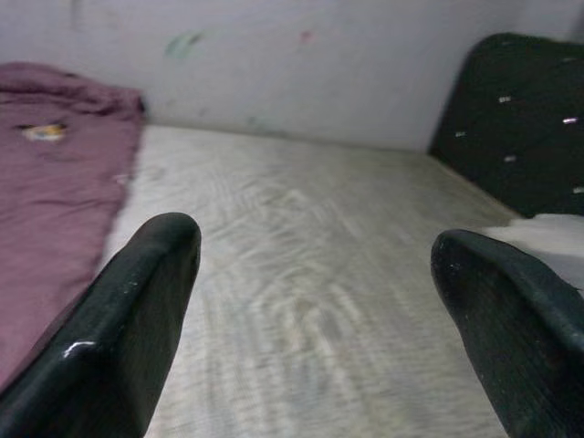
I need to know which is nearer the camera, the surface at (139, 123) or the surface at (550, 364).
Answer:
the surface at (550, 364)
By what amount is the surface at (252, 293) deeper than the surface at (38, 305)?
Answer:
about 0.162 m
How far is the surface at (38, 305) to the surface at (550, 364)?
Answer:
about 0.630 m
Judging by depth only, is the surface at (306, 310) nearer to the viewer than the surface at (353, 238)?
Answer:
yes
